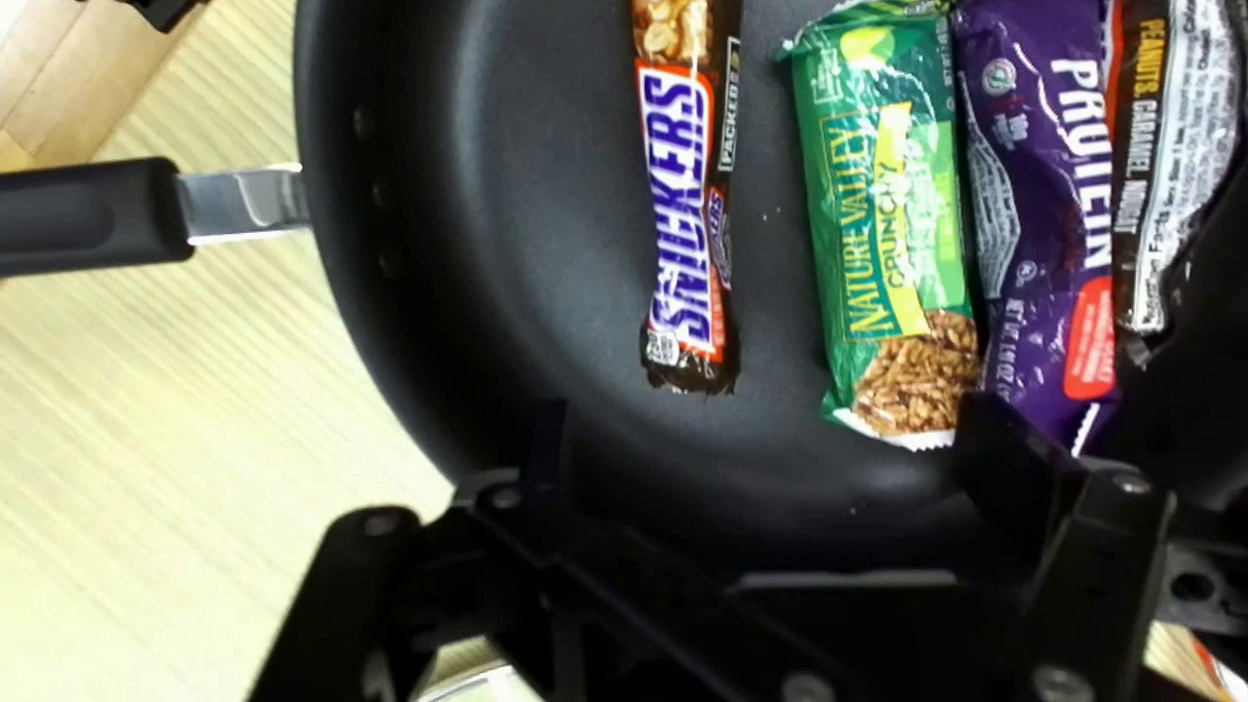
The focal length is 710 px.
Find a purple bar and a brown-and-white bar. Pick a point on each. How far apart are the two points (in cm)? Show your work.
Purple bar: pixel (1044, 194), depth ≈ 19.3 cm
Brown-and-white bar: pixel (1180, 175), depth ≈ 19.0 cm
Difference in the image plane ≈ 3.5 cm
Depth difference = 19.3 - 19.0 = 0.3 cm
Total distance = sqrt(difference in the image plane^2 + depth difference^2) = sqrt(3.5^2 + 0.3^2) = 3.5 cm
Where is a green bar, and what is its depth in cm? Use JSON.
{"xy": [882, 224], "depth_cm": 20.4}
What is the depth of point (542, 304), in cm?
24.0
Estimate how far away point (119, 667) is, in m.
0.291
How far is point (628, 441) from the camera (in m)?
0.246
